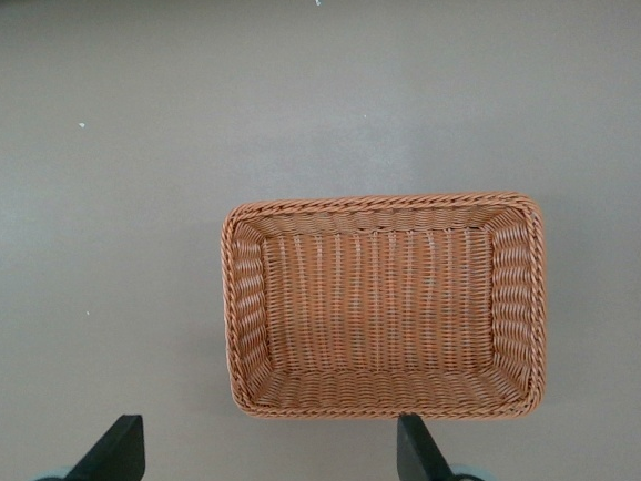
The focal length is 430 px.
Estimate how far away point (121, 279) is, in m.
0.55
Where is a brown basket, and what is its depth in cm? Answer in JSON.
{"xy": [375, 306], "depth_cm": 51.7}
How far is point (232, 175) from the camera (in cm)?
52.9
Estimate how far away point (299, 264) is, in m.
0.53
